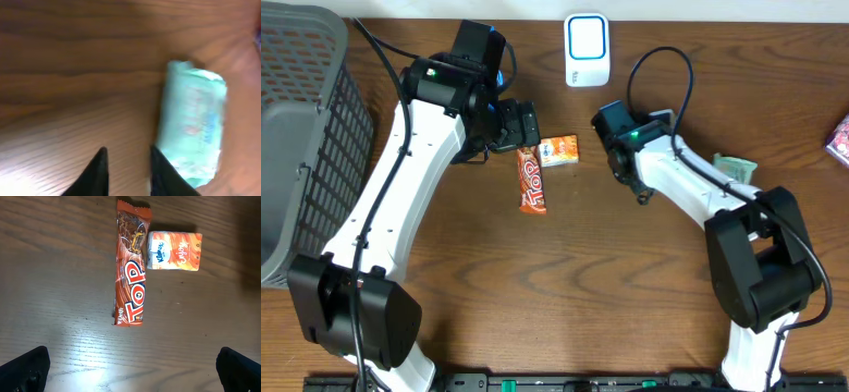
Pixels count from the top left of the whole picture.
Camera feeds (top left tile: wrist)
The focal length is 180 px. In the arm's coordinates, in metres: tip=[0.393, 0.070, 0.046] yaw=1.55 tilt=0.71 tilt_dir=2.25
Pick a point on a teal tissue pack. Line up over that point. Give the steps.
Teal tissue pack: pixel (192, 120)
Where the gripper would land: (88, 142)
Gap right in the image ≈ 0.099 m
Gap up in the image ≈ 0.014 m
Image right, in the arm's axes = (cos(yaw), sin(yaw)) = (cos(1.55), sin(1.55)) = (0.021, 1.000)
Image up, in the arm's axes = (-sin(yaw), cos(yaw)) = (-1.000, 0.021)
Move = gap right × image right + gap up × image up = 0.099 × (0.021, 1.000) + 0.014 × (-1.000, 0.021) = (-0.012, 0.099) m
Target = tip + move = (0.393, 0.070) + (-0.012, 0.099) = (0.381, 0.169) m
Length of the move = √((-0.012)² + 0.099²) = 0.100 m
Lined up before moving (within 0.02 m)? 0.100 ≥ 0.02, so no
